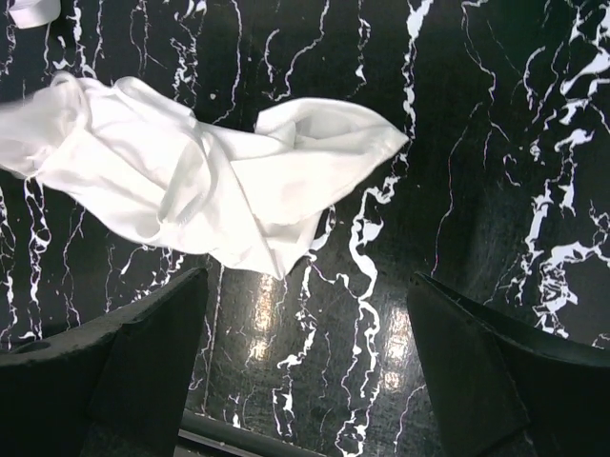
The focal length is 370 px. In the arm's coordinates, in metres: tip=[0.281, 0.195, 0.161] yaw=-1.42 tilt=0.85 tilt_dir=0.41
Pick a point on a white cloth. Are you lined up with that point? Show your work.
White cloth: at (79, 121)
Where the gripper would land, going straight down: (360, 246)
Offset right in the image ≈ -0.244 m
Offset up in the image ≈ 0.108 m
Image right, in the arm's axes = (cos(yaw), sin(yaw)) = (cos(-1.42), sin(-1.42)) = (0.150, -0.989)
Image up, in the arm's axes = (-sin(yaw), cos(yaw)) = (0.989, 0.150)
Move = offset right × image right + offset up × image up = -0.244 × (0.150, -0.989) + 0.108 × (0.989, 0.150) = (0.070, 0.258) m
Target = tip + move = (0.281, 0.195) + (0.070, 0.258) = (0.351, 0.453) m
Distance to move = √(0.070² + 0.258²) = 0.267 m
Lined up (within 0.02 m)? 0.267 ≥ 0.02, so no
